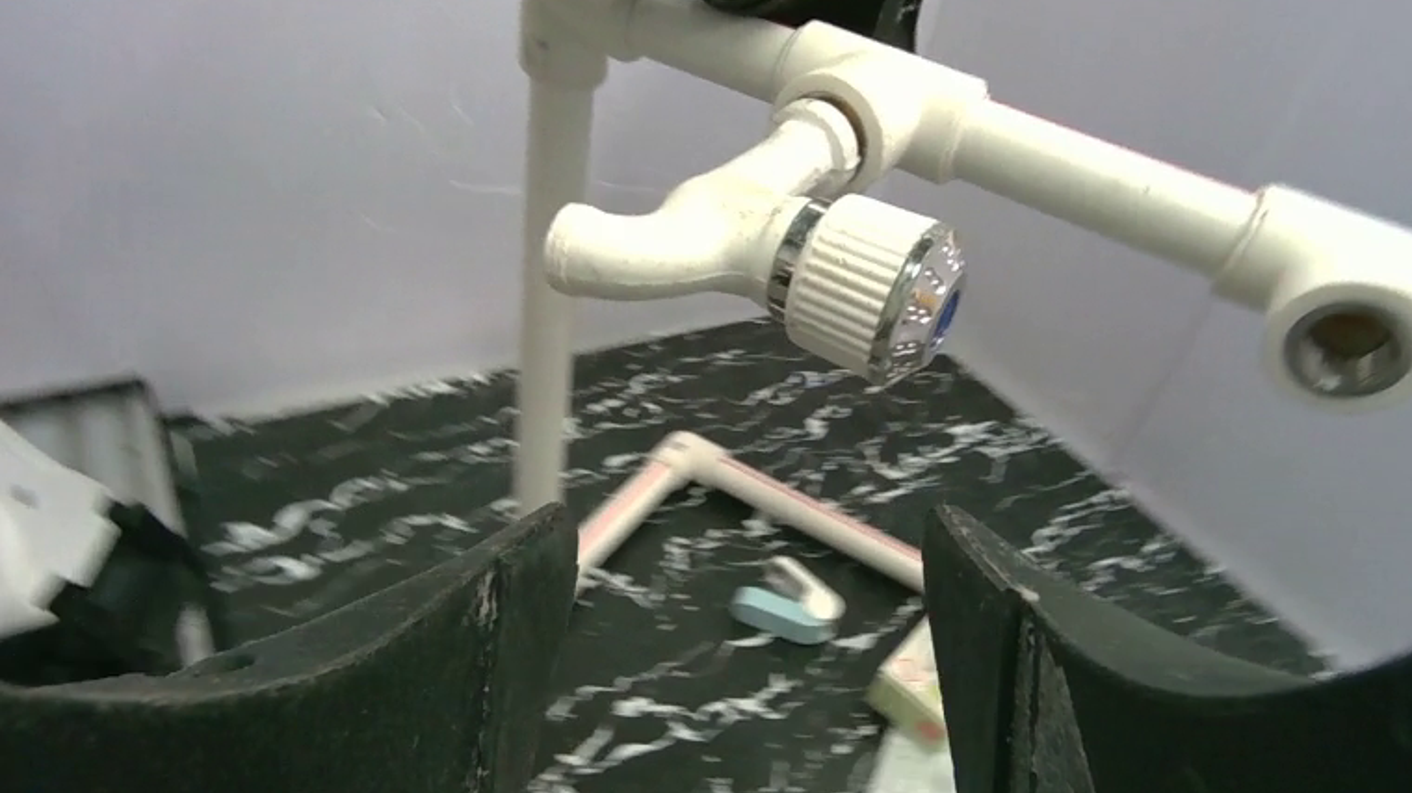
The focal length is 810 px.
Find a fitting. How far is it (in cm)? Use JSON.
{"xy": [1375, 298], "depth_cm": 19.4}
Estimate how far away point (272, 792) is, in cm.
6.0
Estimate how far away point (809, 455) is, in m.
0.713
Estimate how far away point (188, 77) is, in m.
0.506
